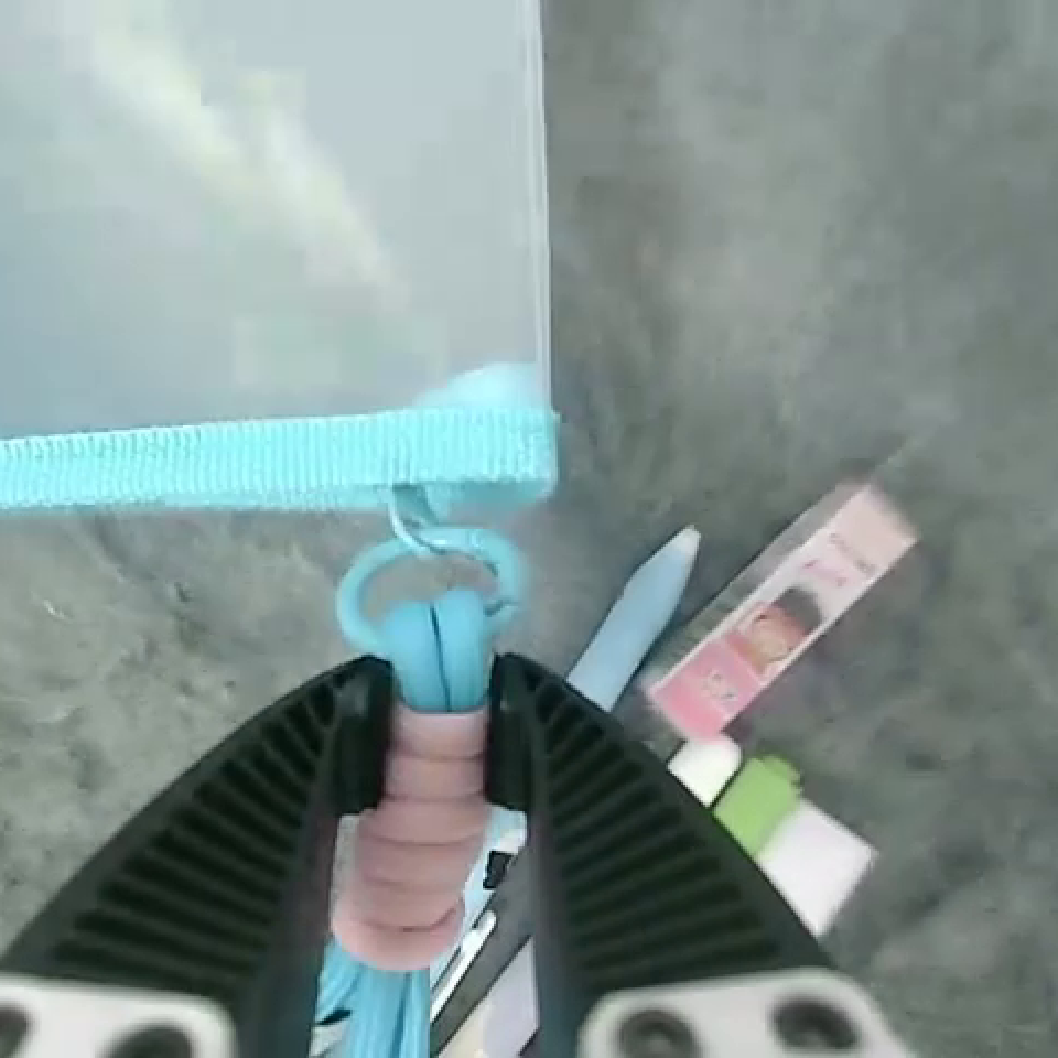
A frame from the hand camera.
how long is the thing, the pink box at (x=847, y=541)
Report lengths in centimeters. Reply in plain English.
The true length of the pink box at (x=847, y=541), not its pixel size, is 6.3 centimeters.
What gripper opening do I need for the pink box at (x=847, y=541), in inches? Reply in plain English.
To fit around the pink box at (x=847, y=541), the fingers should spread 0.8 inches.
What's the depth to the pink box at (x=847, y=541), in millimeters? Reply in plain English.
The pink box at (x=847, y=541) appears at a camera distance of 198 millimeters.
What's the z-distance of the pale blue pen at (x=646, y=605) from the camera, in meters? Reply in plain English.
Seen from the camera, the pale blue pen at (x=646, y=605) lies at a depth of 0.204 meters.
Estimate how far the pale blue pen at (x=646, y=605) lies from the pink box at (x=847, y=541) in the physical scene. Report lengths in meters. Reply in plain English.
The pink box at (x=847, y=541) and the pale blue pen at (x=646, y=605) sit about 0.042 meters from each other.
